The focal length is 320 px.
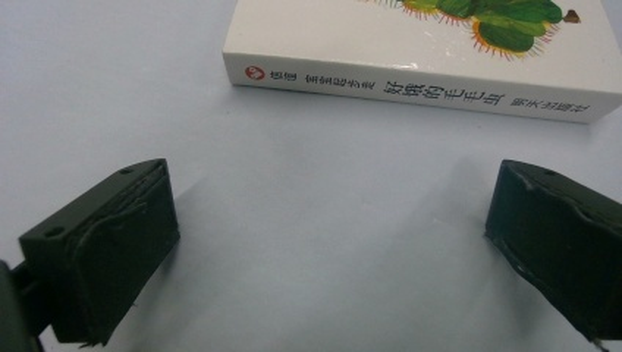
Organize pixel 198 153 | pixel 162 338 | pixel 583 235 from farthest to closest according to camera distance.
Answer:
pixel 198 153 > pixel 162 338 > pixel 583 235

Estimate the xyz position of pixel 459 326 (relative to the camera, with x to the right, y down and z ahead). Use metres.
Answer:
(0.041, 0.041, 0.086)

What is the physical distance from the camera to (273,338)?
0.084 meters

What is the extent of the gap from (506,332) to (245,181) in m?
0.086

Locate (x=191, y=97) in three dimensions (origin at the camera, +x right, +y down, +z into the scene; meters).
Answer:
(-0.043, -0.028, 0.113)

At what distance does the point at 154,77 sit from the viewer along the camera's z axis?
117 millimetres

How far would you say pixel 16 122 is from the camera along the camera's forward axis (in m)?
0.108

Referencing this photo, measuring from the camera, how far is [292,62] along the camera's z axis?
0.102 meters

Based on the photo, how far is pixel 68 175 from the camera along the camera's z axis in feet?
0.331

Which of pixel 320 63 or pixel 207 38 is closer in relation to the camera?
pixel 320 63

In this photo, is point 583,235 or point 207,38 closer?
point 583,235

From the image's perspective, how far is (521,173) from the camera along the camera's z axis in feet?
0.240

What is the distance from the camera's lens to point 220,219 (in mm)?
96

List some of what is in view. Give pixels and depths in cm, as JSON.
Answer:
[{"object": "book", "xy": [417, 66], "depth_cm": 10.0}]

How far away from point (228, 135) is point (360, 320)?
71 mm

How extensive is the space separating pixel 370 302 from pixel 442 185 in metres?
0.044

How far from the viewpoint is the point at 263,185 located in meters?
0.101

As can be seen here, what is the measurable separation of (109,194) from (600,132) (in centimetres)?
15.2
